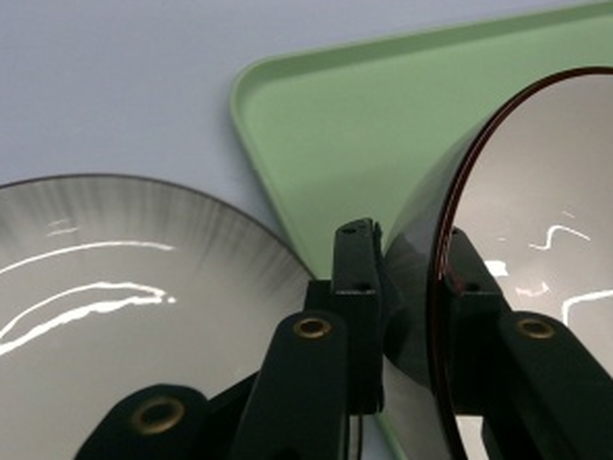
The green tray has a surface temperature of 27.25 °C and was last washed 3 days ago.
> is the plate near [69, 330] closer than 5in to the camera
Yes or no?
No.
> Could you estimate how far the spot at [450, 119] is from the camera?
10.9in.
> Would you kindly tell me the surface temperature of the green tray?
It is 27.25 °C.
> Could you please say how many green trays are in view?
There is one green tray in view.
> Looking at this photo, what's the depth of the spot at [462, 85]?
11.4in.
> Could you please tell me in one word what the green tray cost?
Unknown
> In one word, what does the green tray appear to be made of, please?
Plastic
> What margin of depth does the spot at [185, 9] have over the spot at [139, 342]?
3.0in.
